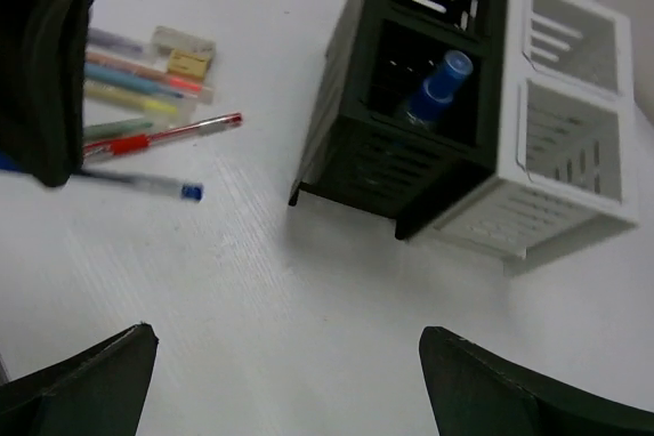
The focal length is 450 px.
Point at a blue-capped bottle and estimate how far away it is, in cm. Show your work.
Location: (424, 107)
Edge pixels: (425, 81), (452, 102)
Span in pixels = sqrt((452 - 425)^2 + (102 - 81)^2) = 34 px
Real span ≈ 2.2 cm
Distance from the camera = focal length * real span / span in pixels = 450 * 2.2 / 34 = 29.1 cm
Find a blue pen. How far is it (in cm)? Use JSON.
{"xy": [99, 73], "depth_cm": 37.0}
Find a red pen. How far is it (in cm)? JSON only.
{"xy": [112, 147], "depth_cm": 35.6}
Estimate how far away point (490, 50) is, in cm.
30.9
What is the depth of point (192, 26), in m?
0.41
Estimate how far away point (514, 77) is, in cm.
30.6
